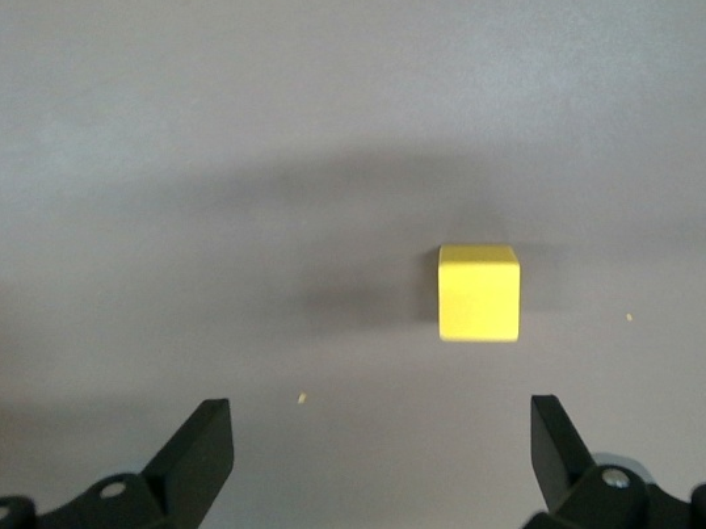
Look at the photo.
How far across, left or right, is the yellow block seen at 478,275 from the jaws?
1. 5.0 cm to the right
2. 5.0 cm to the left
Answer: 1. 5.0 cm to the right
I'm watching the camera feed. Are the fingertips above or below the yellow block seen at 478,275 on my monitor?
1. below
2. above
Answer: 1. below
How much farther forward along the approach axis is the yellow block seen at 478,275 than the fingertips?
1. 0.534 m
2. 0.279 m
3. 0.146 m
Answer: 3. 0.146 m
